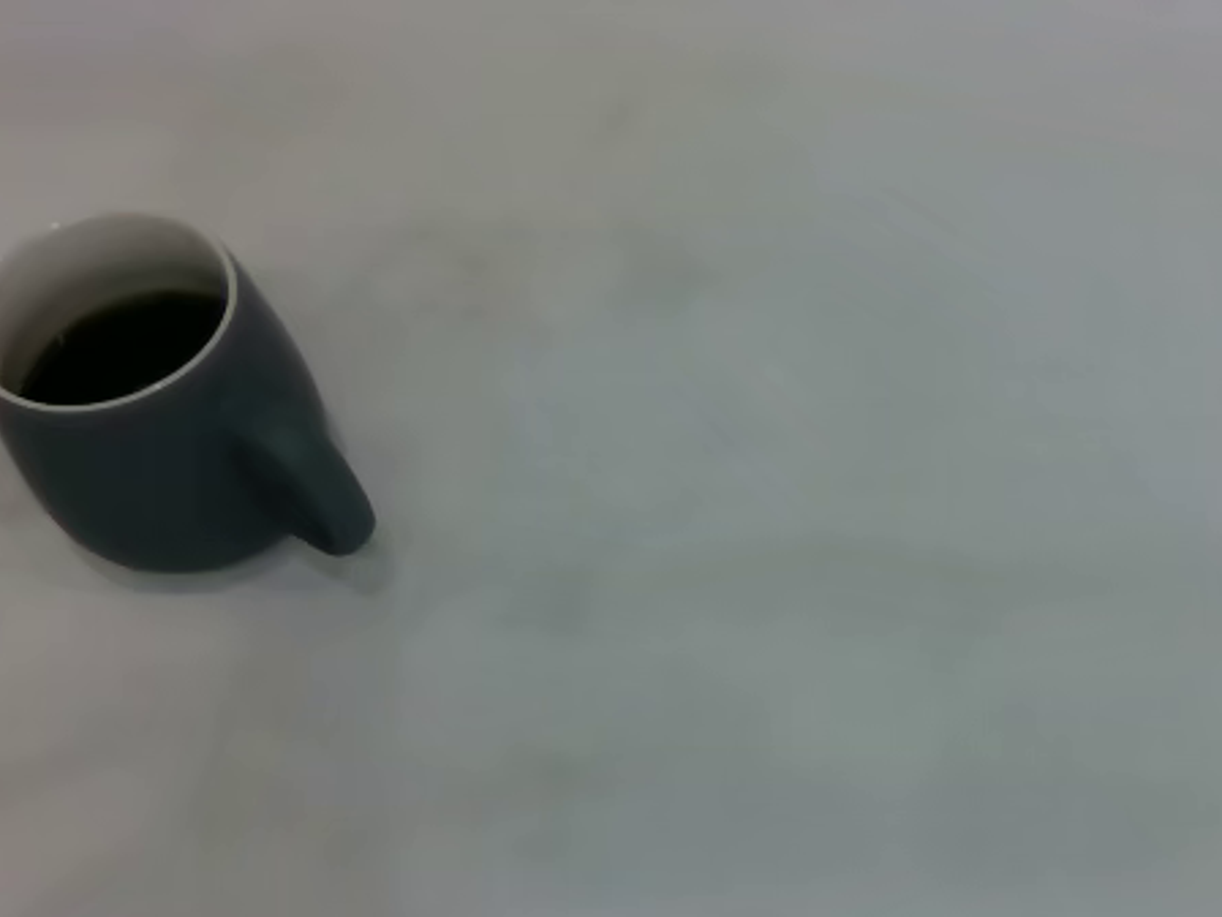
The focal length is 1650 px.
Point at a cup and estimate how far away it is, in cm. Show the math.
Pixel: (148, 409)
Endpoints: (65, 226), (234, 564)
Size in the image = √((234 − 65)² + (564 − 226)²) = 378 px
Physical size ≈ 11.5 cm
Distance = focal length × physical size ÷ size in the image = 1650 × 11.5 ÷ 378 = 50.2 cm
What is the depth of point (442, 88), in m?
0.666
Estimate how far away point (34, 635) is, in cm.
54.1
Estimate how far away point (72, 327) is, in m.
0.532
